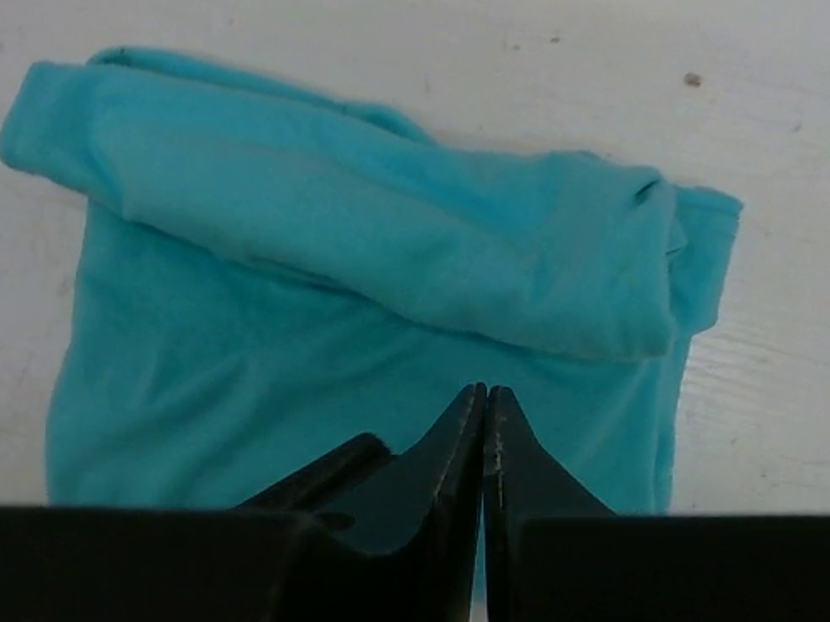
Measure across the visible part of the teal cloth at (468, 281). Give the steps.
True span ≈ 22.0 cm
Opposite edges: (77, 277), (721, 284)
Apparent span = √((721 - 77)² + (284 - 277)²) = 644 px
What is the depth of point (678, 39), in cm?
25.5
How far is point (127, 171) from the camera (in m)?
0.183
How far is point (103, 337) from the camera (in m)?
0.210
